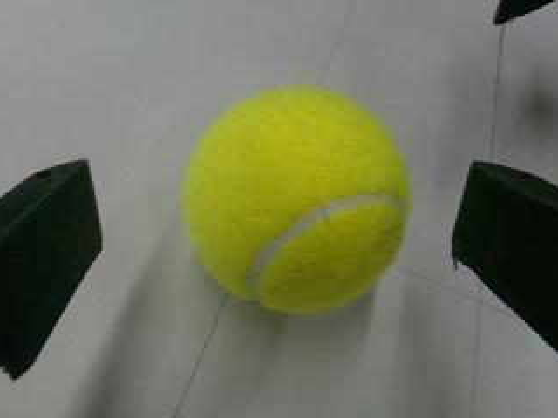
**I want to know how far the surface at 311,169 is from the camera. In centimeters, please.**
The depth is 8.5 cm.

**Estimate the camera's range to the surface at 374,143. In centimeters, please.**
It's about 9.4 cm away.

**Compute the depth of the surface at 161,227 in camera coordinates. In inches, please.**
I'd say 5.4 in.

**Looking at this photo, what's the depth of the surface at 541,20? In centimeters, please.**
Close to 27.4 cm.

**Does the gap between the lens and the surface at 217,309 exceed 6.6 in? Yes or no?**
no

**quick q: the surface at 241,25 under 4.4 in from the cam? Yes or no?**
no

